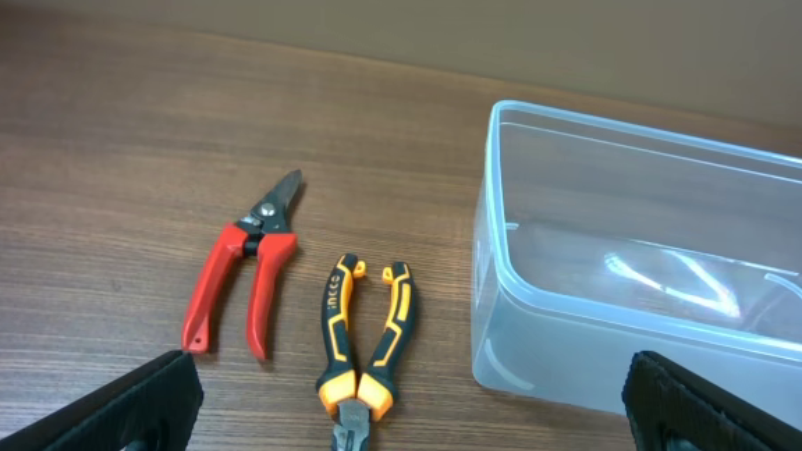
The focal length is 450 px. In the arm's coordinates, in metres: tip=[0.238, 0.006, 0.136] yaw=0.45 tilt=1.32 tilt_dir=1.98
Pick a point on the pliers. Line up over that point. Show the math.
Pliers: at (258, 237)
Spot straight below the gripper: below the picture
Offset right in the picture ≈ -0.085 m
Offset up in the picture ≈ 0.171 m
Picture right, in the arm's axes = (cos(yaw), sin(yaw)) = (cos(0.45), sin(0.45)) = (0.900, 0.435)
Picture up, in the arm's axes = (-sin(yaw), cos(yaw)) = (-0.435, 0.900)
Move = offset right * picture right + offset up * picture up = -0.085 * (0.900, 0.435) + 0.171 * (-0.435, 0.900) = (-0.151, 0.117) m
Target = tip + move = (0.238, 0.006) + (-0.151, 0.117) = (0.087, 0.123) m
Length of the move = sqrt((-0.151)^2 + 0.117^2) = 0.191 m
Lined up before moving (within 0.02 m)? 0.191 >= 0.02, so no
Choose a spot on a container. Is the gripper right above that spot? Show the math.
Container: at (667, 241)
Spot straight below the gripper: below the picture
Offset right in the picture ≈ 0.237 m
Offset up in the picture ≈ 0.221 m
Picture right, in the arm's axes = (cos(yaw), sin(yaw)) = (cos(0.45), sin(0.45)) = (0.900, 0.435)
Picture up, in the arm's axes = (-sin(yaw), cos(yaw)) = (-0.435, 0.900)
Move = offset right * picture right + offset up * picture up = 0.237 * (0.900, 0.435) + 0.221 * (-0.435, 0.900) = (0.117, 0.302) m
Target = tip + move = (0.238, 0.006) + (0.117, 0.302) = (0.355, 0.308) m
Length of the move = sqrt(0.117^2 + 0.302^2) = 0.324 m
Lined up (within 0.02 m)? 0.324 >= 0.02, so no
